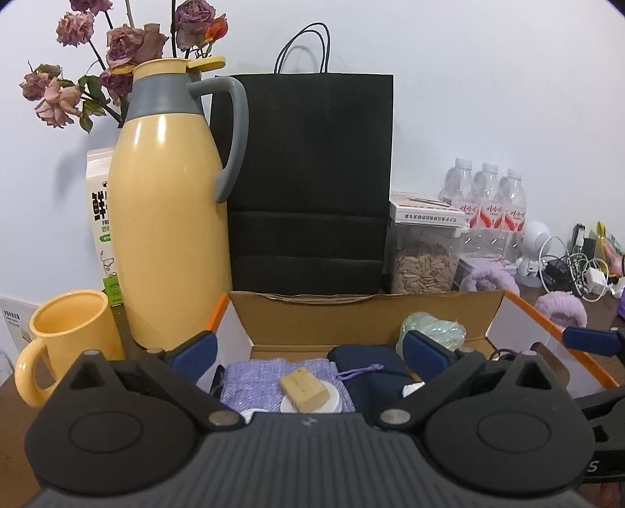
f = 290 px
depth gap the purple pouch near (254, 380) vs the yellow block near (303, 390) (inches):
1
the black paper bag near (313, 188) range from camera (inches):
15
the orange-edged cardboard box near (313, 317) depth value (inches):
11
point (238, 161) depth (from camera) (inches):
10
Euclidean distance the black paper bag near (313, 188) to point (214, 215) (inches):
6
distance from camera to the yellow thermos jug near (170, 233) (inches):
10
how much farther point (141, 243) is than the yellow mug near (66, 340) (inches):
3
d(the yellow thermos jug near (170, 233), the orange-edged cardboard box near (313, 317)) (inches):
6
